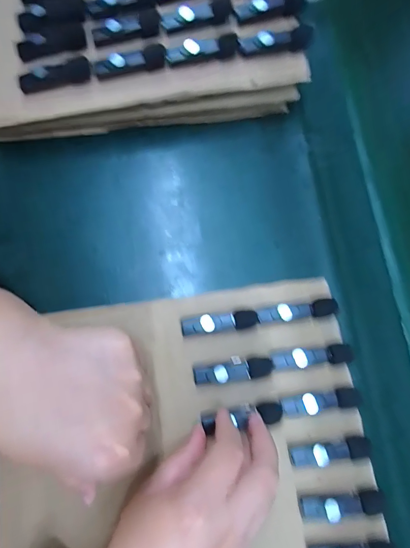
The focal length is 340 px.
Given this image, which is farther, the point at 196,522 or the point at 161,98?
the point at 161,98

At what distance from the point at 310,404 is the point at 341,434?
0.034m

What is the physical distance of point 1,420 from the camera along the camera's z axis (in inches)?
6.89

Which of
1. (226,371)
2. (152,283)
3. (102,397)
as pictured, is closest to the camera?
(102,397)

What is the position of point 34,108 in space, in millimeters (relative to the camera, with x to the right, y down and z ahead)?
(-154, -149, 294)

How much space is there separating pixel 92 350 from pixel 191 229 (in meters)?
0.164

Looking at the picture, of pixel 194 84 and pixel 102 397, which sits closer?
pixel 102 397

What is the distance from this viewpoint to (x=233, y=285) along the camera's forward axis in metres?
0.312

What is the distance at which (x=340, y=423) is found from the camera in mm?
280

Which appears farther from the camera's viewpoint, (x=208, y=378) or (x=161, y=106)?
(x=161, y=106)

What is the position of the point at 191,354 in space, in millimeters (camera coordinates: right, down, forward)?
(-12, 70, 296)

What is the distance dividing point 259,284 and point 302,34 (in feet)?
0.728

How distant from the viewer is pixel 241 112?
13.03 inches

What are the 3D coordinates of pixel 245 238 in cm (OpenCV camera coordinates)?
(3.8, -3.4, 32.5)

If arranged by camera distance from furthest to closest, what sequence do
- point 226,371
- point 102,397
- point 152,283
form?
point 152,283 > point 226,371 > point 102,397

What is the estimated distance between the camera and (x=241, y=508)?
0.694 feet

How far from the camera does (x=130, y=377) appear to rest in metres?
0.197

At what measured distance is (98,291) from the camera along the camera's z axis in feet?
0.986

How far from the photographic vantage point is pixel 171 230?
0.319m

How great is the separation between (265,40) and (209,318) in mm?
245

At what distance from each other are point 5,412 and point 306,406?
8.37 inches

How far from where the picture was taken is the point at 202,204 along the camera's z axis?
0.327 metres

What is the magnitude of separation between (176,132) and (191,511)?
1.035ft
